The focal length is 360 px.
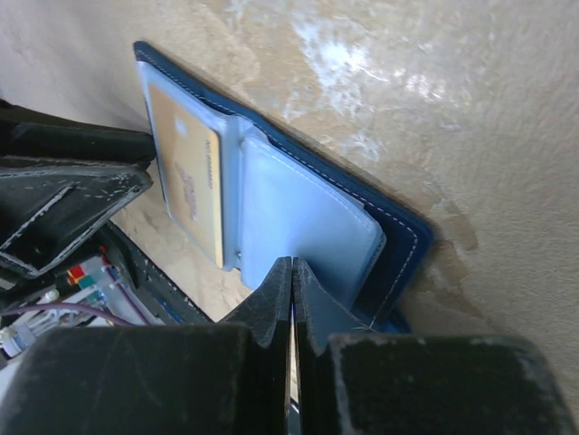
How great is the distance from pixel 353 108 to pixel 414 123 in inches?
0.76

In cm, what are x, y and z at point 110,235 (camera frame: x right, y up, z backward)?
(-21.0, -1.4, -39.9)

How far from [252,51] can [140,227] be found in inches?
9.72

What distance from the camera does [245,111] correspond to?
0.133 metres

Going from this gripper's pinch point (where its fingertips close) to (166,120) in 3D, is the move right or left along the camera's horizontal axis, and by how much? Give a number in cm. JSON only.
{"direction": "left", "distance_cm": 5.8}

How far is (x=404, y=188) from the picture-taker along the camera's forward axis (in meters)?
0.103

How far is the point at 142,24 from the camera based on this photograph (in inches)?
6.22

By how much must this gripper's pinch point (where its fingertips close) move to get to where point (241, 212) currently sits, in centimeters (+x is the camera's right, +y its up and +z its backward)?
(-2.4, 2.3, -1.5)

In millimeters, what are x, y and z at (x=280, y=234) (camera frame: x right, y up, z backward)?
(-7, -5, -146)

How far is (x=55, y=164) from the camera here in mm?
165

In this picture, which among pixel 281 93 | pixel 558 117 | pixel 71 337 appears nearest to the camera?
pixel 71 337

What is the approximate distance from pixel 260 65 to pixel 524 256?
0.319ft

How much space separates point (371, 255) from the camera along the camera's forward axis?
0.370 feet

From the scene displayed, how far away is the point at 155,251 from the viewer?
0.329 m

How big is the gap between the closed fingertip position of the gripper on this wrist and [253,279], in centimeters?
4.3

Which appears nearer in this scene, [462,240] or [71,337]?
[71,337]

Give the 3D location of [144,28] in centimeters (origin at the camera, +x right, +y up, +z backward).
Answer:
(-6.8, 8.7, -15.8)

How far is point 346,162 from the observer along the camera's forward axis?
11.3cm

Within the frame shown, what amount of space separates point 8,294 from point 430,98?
17.30 inches

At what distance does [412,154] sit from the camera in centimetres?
9.5

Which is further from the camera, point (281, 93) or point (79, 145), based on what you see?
point (79, 145)

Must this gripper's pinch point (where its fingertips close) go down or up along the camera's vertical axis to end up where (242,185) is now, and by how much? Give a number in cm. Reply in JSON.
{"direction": "up", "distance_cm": 3.4}

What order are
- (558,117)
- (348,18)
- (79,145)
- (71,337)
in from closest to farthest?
(71,337) → (558,117) → (348,18) → (79,145)

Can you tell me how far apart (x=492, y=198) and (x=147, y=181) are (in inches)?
6.15

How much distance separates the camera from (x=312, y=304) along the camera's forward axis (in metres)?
0.093

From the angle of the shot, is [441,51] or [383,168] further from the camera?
[383,168]

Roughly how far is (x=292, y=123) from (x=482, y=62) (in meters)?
0.063
